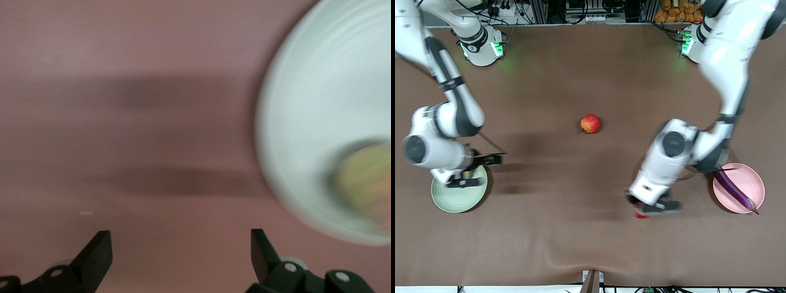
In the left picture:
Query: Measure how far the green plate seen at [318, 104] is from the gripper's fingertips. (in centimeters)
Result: 15.6 centimeters
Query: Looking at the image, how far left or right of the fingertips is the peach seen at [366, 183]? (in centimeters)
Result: right 15.1 centimeters
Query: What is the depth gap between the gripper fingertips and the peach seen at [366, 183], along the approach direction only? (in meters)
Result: 0.031 meters
